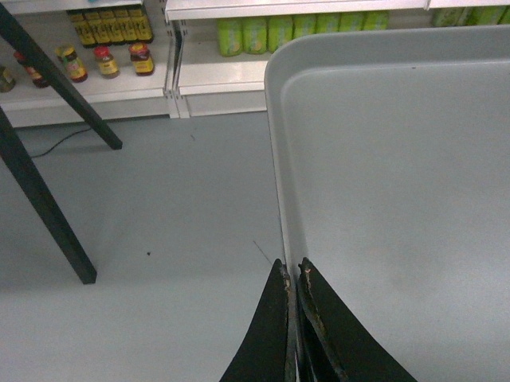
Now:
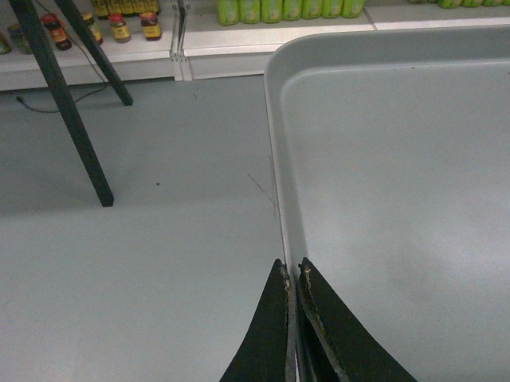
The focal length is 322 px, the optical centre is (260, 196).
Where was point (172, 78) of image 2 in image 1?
[167, 115]
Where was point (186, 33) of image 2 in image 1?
[183, 65]
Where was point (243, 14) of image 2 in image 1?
[247, 44]
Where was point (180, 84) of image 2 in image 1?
[176, 123]
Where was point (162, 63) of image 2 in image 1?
[156, 100]
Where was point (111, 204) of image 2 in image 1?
[93, 281]
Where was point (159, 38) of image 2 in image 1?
[152, 73]
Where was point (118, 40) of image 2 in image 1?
[104, 76]
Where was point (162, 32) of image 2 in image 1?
[156, 65]
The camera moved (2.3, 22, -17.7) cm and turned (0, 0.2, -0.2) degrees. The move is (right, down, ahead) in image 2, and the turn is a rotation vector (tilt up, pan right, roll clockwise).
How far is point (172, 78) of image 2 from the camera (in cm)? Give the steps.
Same point in image 1: (167, 115)
Lens distortion: small
Corrected for the turn = (167, 115) rotated by (0, -0.2, 0.2) degrees = (166, 115)
Parallax in y = 115 − 78 = 37 px
Pixels from centre = 115 − 196 = -81 px
Depth = (focal length × move down − pixels from centre × move ahead) / parallax = (322 × 22 − (-81) × (-17.7)) / 37 = (7084 − 1433.7) / 37 = 5650.3 / 37 = 152.7 cm
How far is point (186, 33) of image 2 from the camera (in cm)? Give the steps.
Same point in image 1: (183, 65)
Lens distortion: small
Corrected for the turn = (183, 65) rotated by (0, -0.2, 0.2) degrees = (182, 65)
Parallax in y = 65 − 33 = 32 px
Pixels from centre = 65 − 196 = -131 px
Depth = (focal length × move down − pixels from centre × move ahead) / parallax = (322 × 22 − (-131) × (-17.7)) / 32 = (7084 − 2318.7) / 32 = 4765.3 / 32 = 148.9 cm
